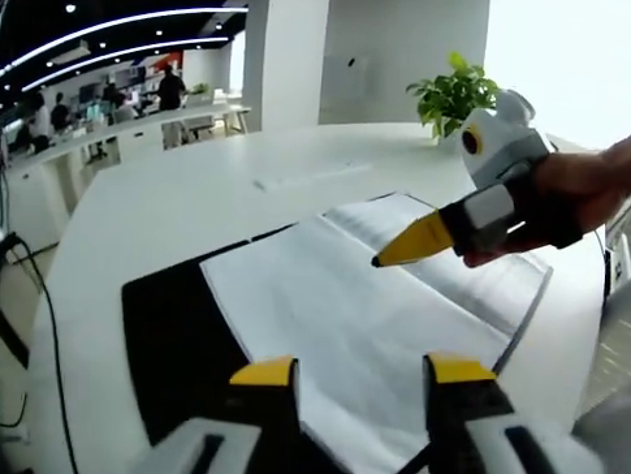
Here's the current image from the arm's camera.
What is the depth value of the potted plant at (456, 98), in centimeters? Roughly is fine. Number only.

74

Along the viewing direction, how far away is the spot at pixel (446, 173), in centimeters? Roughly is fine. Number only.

63

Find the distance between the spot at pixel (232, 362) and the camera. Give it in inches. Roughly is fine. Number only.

8

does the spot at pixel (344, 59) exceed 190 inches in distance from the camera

nope

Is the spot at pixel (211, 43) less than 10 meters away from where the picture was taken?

yep

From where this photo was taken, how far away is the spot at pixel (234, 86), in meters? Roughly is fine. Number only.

5.80

